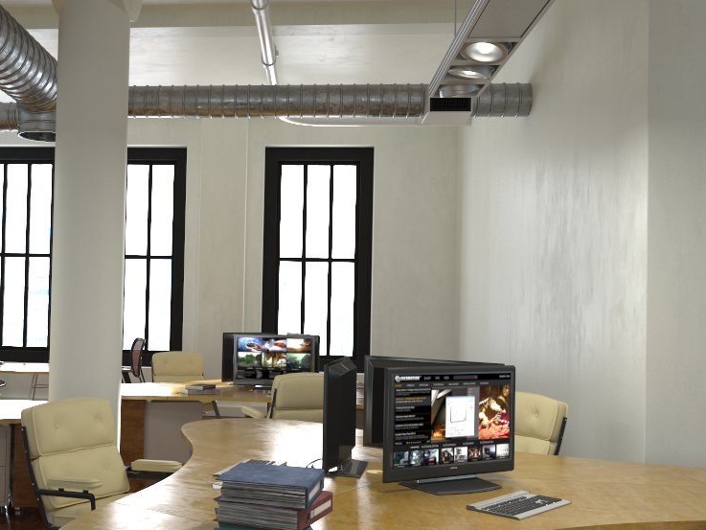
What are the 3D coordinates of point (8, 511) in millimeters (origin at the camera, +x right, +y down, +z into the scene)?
(-2525, 1818, 5906)

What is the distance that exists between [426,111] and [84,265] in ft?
12.8

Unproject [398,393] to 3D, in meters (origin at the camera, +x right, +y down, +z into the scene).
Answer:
(0.20, 0.57, 3.83)

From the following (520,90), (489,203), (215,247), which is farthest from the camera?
(215,247)

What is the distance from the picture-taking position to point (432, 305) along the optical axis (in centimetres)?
1248

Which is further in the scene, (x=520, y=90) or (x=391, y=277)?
(x=391, y=277)

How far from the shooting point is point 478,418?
4121 millimetres

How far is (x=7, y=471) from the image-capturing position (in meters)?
5.79

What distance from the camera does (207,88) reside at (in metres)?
8.38

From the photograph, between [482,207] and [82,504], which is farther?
[482,207]

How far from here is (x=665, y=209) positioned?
5636 mm

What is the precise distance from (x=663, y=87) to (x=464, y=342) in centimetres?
638

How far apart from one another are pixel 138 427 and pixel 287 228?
12.7m

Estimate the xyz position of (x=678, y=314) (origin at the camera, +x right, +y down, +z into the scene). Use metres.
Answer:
(1.96, 0.31, 5.60)

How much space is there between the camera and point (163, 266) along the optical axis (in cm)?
1894

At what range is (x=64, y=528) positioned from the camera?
2.87 meters

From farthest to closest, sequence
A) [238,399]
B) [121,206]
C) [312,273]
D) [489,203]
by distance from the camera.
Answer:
1. [312,273]
2. [489,203]
3. [238,399]
4. [121,206]

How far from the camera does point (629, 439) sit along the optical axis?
578cm

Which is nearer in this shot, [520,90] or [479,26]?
[479,26]

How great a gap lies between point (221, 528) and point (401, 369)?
53.0 inches

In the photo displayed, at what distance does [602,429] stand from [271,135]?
7.50 metres

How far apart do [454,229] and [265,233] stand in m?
2.71

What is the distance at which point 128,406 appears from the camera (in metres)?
7.49
